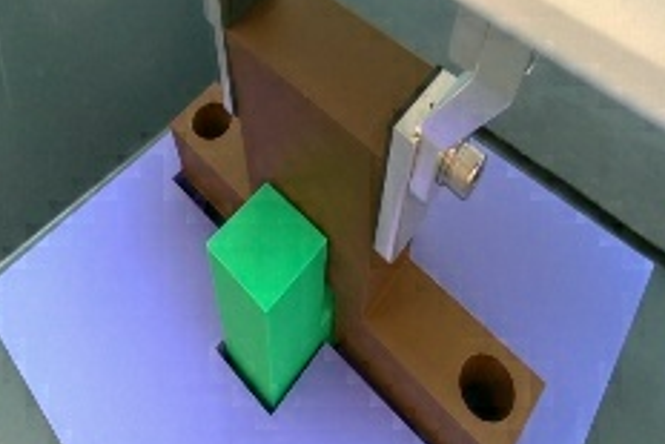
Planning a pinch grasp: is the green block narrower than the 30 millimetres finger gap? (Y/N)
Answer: N
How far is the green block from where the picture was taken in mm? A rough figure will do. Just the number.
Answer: 145
